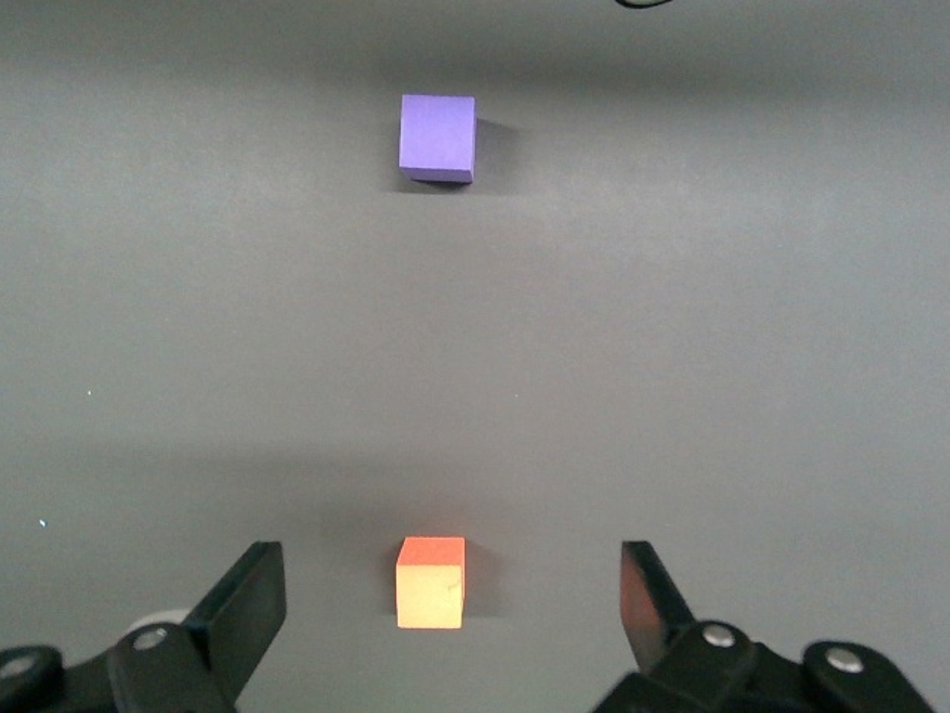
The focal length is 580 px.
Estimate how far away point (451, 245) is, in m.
0.550
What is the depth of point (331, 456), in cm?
57.9
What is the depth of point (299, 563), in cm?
59.5
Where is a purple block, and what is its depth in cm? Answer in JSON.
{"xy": [437, 132], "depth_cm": 48.2}
